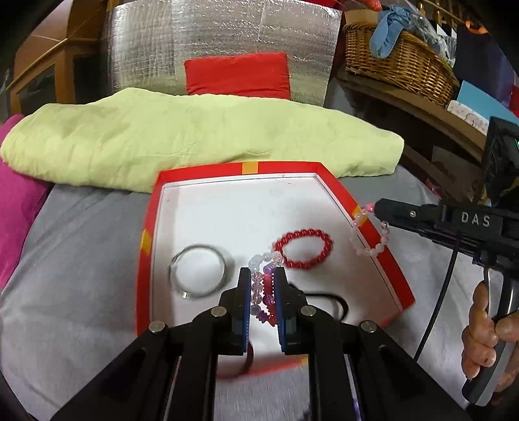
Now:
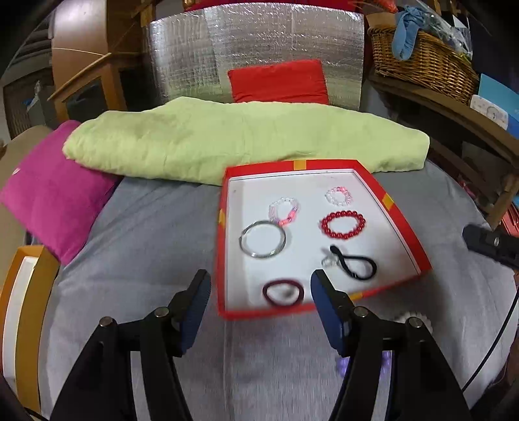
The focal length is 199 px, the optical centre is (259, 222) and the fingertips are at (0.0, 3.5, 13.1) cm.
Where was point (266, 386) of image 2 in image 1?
out of view
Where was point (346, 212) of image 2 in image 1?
[307, 231]
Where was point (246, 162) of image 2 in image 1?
[184, 164]
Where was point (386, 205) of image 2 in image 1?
[357, 221]
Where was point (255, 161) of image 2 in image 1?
[196, 163]
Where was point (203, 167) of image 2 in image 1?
[133, 171]
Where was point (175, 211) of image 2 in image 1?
[100, 226]
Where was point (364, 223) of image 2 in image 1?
[330, 246]
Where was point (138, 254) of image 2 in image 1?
[61, 282]
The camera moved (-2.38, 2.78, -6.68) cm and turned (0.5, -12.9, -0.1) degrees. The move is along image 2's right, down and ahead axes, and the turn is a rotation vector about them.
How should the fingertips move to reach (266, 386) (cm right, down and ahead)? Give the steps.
In image 1: out of view, so can't triangulate
Depth by eye ~ 14.2 cm
Right of the camera ~ 0.7 cm
Down from the camera ~ 15.6 cm
Offset = (right, down, depth) - fingertips = (0.7, 15.6, 14.2) - (0.0, 3.5, 13.1) = (0.7, 12.1, 1.1) cm
Between the fingers? no
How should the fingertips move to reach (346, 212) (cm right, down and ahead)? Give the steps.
In image 1: (307, 231)
Lens distortion: small
Corrected for the turn = (307, 231) rotated by (-0.5, 12.9, 0.1) degrees = (358, 234)
Shift in y = 234 - 212 = 22 px
Pixels from centre = 234 - 222 = 12 px
Depth = (focal length * move down - pixels from centre * move ahead) / shift = (199 * 2.78 - 12 * (-6.68)) / 22 = (553.22 - (-80.16)) / 22 = 633.38 / 22 = 28.8 cm
Right of the camera ~ 13.6 cm
Down from the camera ~ -1.5 cm
Offset = (right, down, depth) - fingertips = (13.6, -1.5, 28.8) - (0.0, 3.5, 13.1) = (13.6, -5.0, 15.7) cm
Between the fingers? no
